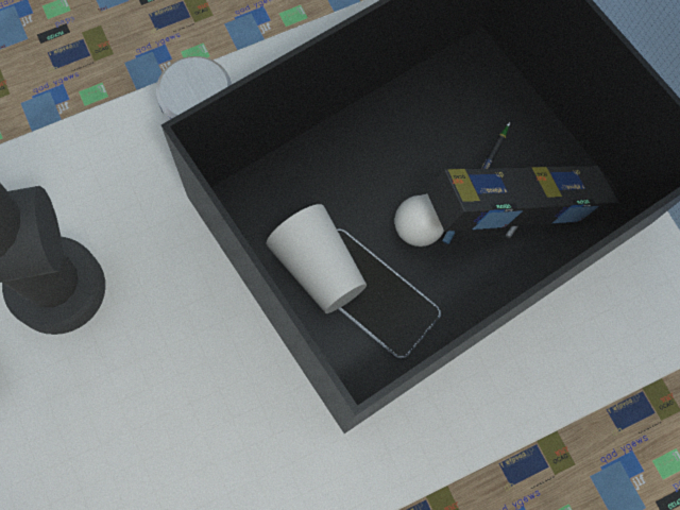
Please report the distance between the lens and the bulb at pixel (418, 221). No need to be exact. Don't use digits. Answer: seven hundred ninety-three millimetres
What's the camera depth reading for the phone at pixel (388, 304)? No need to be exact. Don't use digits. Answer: eight hundred nine millimetres
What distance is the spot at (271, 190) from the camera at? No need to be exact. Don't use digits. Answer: eight hundred forty-nine millimetres
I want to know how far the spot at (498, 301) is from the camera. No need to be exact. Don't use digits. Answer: eight hundred twenty-four millimetres
